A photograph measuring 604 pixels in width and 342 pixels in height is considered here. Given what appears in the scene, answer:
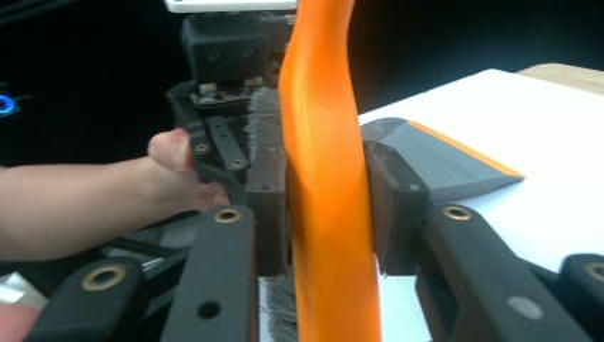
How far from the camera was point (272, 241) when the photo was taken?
76 mm

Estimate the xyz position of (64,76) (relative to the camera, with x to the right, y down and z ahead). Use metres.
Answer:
(-0.749, -0.299, 0.972)

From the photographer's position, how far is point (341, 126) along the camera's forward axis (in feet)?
0.269

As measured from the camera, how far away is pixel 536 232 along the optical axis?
0.795 feet

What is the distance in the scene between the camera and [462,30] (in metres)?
1.233

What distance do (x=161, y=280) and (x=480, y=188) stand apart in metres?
0.292

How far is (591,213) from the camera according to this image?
9.58 inches

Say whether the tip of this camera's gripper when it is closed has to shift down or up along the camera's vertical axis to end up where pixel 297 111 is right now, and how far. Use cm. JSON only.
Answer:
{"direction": "up", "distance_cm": 2.2}

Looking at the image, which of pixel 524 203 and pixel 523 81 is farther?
pixel 523 81

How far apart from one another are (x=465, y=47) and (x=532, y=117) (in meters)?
1.087

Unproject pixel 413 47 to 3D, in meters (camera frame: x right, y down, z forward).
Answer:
(0.449, -0.491, 1.233)

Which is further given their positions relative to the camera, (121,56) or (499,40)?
(499,40)

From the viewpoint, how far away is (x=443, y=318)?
6.3cm

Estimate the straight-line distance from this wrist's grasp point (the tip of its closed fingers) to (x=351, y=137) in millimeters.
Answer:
33

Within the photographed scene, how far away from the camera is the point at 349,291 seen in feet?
0.279

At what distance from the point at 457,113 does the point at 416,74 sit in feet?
3.170

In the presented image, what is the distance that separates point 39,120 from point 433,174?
1.235 meters

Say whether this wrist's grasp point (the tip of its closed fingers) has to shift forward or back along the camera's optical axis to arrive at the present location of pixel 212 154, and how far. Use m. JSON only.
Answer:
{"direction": "forward", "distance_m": 0.047}

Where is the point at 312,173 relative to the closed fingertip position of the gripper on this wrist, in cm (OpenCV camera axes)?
(-0.6, -0.6, -3.0)

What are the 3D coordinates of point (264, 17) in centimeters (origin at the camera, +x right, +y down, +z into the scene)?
(-2.1, -8.6, 17.3)

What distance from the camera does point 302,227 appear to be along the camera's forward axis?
0.088 meters

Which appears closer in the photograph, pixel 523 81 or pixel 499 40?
pixel 523 81

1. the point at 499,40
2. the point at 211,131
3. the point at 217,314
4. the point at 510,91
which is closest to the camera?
the point at 217,314

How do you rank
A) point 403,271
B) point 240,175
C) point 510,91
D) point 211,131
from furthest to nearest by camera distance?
point 510,91
point 211,131
point 240,175
point 403,271

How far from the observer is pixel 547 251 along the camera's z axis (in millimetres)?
226

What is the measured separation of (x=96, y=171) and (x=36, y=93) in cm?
95.9

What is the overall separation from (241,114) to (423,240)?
0.449ft
